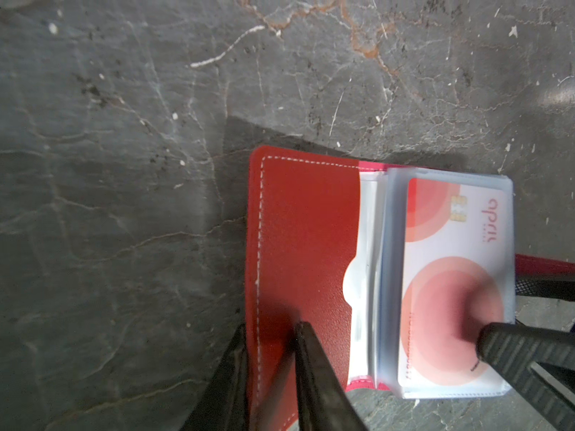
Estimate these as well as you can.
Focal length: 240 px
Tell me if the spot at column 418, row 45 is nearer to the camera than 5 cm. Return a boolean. False
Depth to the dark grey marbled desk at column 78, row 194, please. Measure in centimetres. 6.9
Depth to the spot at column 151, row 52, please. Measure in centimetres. 7.3
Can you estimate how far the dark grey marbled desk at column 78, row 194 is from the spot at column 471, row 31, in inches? 8.4
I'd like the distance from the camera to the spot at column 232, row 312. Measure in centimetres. 9.4
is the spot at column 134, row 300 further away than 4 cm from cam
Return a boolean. True
